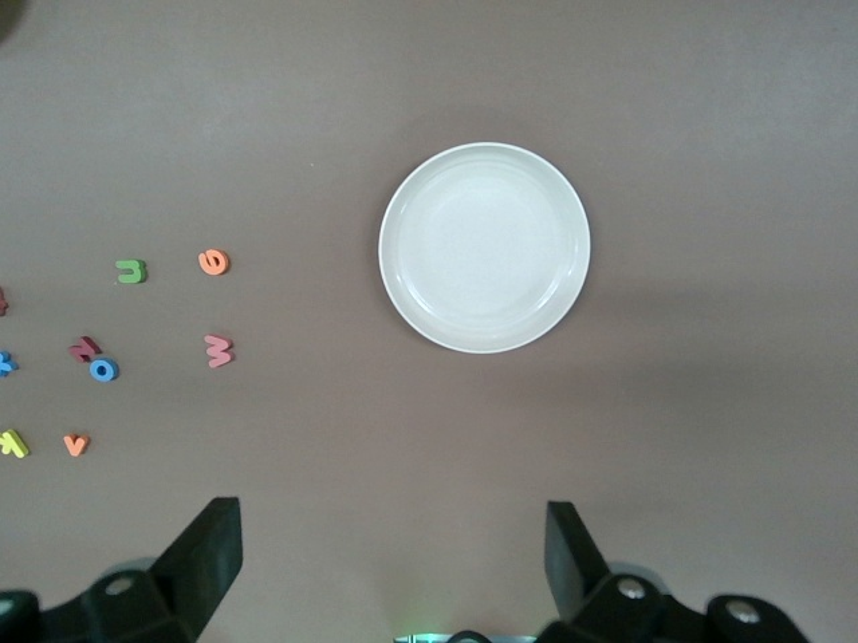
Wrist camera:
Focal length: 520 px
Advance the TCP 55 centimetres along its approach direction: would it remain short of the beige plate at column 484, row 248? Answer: No
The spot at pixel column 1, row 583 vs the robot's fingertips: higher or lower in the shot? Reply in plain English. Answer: The spot at pixel column 1, row 583 is lower in the shot.
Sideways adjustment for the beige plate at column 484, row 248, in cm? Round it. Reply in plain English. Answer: Seen from the wrist camera, the beige plate at column 484, row 248 is offset from the fingertips by 6 centimetres right.
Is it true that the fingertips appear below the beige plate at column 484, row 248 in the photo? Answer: Yes.
